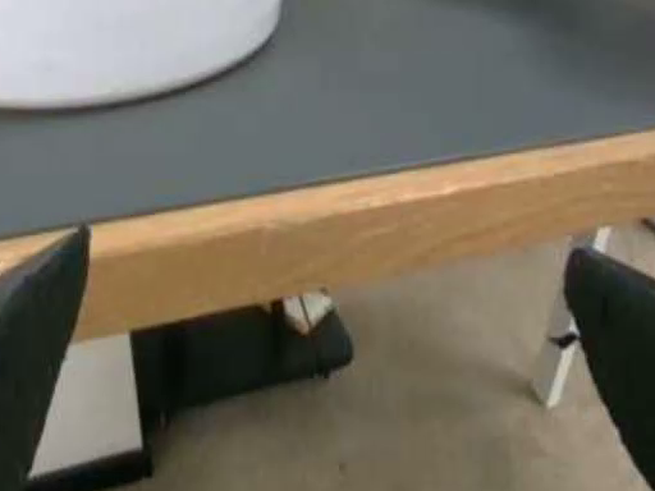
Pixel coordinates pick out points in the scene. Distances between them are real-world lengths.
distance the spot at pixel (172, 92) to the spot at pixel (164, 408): 41.0 inches
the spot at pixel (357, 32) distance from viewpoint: 11.9 inches
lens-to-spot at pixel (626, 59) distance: 11.4 inches
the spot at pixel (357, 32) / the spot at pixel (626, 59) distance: 4.7 inches
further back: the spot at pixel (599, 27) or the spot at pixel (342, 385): the spot at pixel (342, 385)
